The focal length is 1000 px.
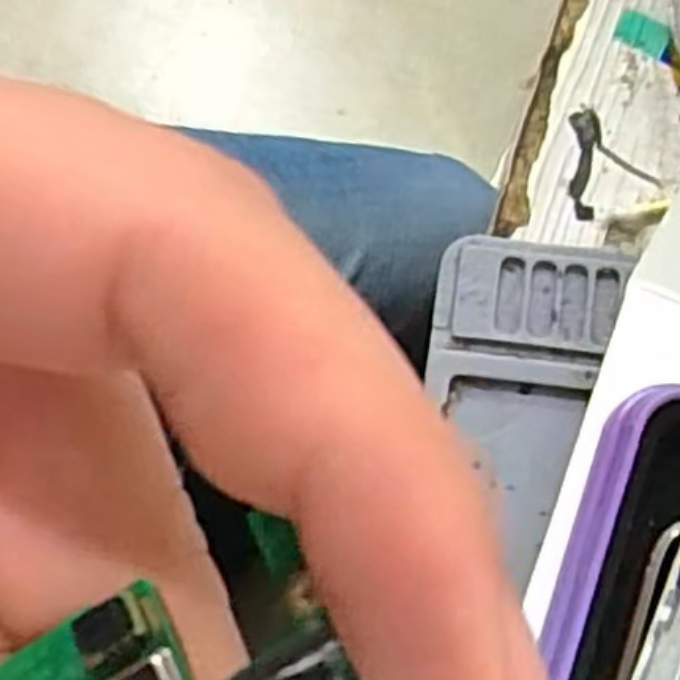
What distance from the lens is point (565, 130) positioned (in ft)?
0.722

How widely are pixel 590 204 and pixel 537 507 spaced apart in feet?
0.224

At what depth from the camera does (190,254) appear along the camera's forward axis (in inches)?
2.96

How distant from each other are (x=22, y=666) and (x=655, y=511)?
0.119m

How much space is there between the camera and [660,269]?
197 millimetres

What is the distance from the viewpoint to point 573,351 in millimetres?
203

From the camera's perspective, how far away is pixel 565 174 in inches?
8.60

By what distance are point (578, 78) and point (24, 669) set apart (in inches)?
7.00

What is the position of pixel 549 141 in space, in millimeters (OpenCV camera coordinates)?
(46, -44, 219)

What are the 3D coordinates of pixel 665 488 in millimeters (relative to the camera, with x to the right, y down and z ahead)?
(58, 27, 176)

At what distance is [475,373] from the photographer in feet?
0.667

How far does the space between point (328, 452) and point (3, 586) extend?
1.63 inches

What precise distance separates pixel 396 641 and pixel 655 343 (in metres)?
0.141

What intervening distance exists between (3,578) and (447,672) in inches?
1.86

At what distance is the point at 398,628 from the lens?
7.0 centimetres

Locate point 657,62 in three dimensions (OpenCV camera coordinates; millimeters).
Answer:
(73, -64, 226)

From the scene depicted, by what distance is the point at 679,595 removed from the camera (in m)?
0.164

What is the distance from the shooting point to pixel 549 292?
0.208 meters
